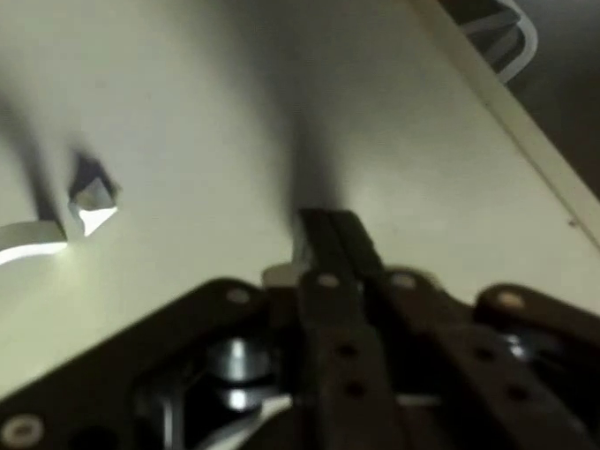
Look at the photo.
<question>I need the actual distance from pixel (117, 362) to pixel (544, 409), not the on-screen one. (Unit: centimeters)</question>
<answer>~6.0 cm</answer>
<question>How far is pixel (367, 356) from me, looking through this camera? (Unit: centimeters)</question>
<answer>~10.0 cm</answer>
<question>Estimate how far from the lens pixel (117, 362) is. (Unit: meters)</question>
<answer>~0.098 m</answer>
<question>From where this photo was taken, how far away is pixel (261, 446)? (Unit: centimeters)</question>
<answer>~8.9 cm</answer>
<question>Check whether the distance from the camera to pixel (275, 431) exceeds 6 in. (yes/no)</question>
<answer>No</answer>
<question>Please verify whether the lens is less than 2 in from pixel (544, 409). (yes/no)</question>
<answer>No</answer>
